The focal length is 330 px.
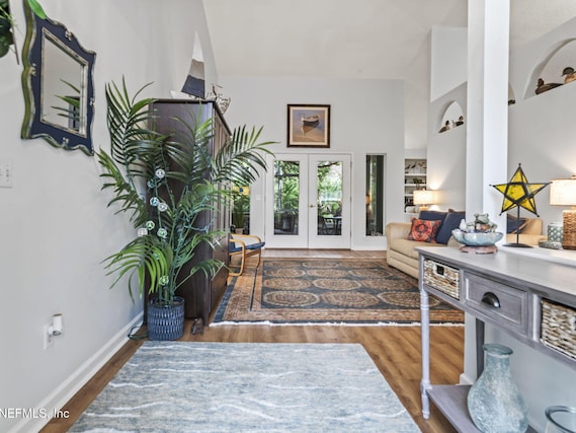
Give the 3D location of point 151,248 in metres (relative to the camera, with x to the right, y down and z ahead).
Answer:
(-0.82, 0.20, 1.99)

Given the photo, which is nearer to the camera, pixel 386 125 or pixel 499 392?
pixel 499 392

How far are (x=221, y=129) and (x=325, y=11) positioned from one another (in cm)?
363

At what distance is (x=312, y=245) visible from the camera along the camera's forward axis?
709 cm

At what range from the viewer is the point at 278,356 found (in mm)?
2052

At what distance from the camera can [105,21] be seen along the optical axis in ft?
6.48

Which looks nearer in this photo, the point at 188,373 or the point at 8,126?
the point at 8,126

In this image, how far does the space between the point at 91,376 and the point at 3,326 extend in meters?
0.74

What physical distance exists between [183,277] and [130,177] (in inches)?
35.4

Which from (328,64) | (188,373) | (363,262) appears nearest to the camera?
(188,373)

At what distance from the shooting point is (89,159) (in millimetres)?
1831

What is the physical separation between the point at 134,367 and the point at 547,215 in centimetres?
437

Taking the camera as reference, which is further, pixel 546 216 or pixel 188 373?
pixel 546 216

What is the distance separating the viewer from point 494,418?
1.20 metres

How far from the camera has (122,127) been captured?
6.99 feet

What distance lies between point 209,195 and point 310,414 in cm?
140

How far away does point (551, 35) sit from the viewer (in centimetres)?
384

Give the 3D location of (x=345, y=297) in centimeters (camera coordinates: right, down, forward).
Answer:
(59, 83, 341)

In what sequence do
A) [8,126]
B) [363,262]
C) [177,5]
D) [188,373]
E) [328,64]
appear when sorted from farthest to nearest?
[328,64] → [363,262] → [177,5] → [188,373] → [8,126]

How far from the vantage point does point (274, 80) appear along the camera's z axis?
6.97 m

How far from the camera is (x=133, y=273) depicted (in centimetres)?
237

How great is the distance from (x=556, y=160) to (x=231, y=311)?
379cm

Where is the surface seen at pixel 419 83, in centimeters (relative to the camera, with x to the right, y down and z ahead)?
(275, -278, 705)
